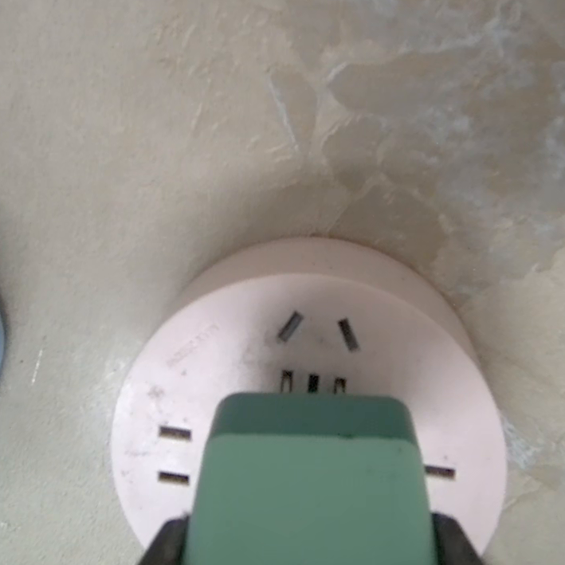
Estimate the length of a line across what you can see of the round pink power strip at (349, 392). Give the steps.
Actual span: about 9.9 cm
Edge pixels: (122, 388), (491, 396)
Span in pixels = sqrt((491 - 122)^2 + (396 - 388)^2) = 369 px
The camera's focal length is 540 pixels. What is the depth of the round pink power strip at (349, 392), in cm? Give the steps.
Depth = focal length * actual span / span in pixels = 540 * 9.9 / 369 = 14.5 cm
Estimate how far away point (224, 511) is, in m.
0.090
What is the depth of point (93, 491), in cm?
17.8
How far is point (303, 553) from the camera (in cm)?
8.5
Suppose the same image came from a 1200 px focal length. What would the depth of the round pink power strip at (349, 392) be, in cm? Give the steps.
Depth = focal length * actual span / span in pixels = 1200 * 9.9 / 369 = 32.2 cm
